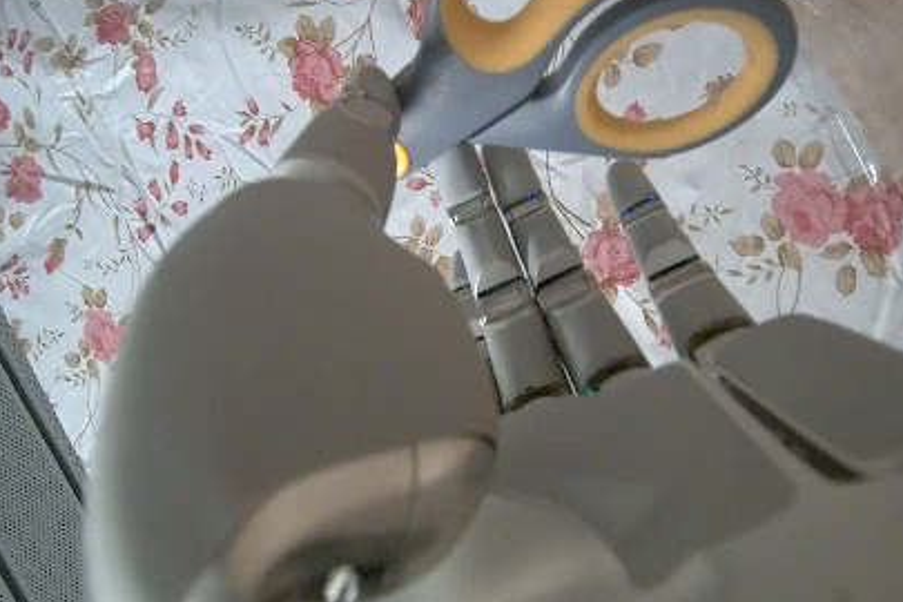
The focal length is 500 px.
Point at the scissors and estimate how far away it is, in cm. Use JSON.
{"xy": [482, 92], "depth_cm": 12.6}
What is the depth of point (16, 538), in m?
1.09
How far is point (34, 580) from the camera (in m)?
1.07
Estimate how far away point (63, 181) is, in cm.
58.9
